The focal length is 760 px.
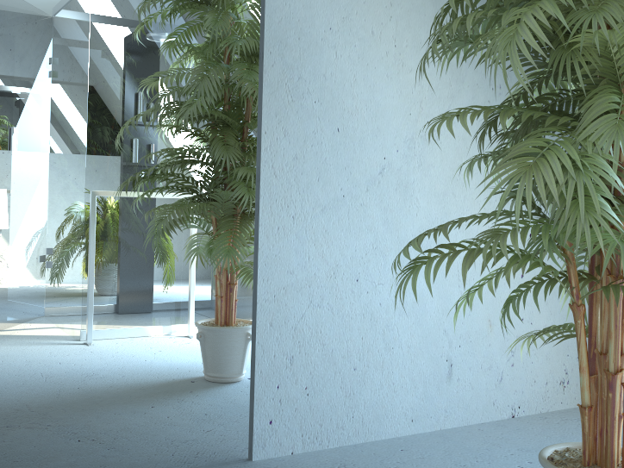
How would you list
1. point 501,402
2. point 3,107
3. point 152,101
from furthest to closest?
1. point 501,402
2. point 152,101
3. point 3,107

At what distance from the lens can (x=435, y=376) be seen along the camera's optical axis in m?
2.84

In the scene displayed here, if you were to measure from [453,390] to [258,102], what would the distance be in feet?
4.29

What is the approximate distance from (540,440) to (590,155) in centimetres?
166

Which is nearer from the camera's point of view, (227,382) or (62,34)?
(62,34)

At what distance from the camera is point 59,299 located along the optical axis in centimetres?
216

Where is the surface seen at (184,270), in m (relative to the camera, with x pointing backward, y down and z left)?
(-2.34, 0.11, 0.39)

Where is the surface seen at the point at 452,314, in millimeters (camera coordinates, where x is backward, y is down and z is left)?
(-2869, 299, -527)

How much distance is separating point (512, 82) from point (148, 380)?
177cm

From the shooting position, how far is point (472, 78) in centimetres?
286

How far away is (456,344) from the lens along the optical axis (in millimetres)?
2884

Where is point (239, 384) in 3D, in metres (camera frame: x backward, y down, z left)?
(-2.46, 0.48, 0.23)

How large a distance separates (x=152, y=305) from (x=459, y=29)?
1.20m

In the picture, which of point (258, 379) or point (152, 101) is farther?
point (258, 379)

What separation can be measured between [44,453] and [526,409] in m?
1.85

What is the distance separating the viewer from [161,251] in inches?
90.7

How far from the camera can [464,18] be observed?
5.27 feet

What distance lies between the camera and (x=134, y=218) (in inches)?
88.8

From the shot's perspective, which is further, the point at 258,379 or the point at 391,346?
the point at 391,346

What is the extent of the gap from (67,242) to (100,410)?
0.50 metres

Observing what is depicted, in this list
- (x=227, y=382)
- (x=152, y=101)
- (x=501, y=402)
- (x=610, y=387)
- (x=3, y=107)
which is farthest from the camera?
(x=501, y=402)

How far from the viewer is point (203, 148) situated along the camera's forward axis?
7.73 feet

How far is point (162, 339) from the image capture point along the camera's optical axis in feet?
7.61
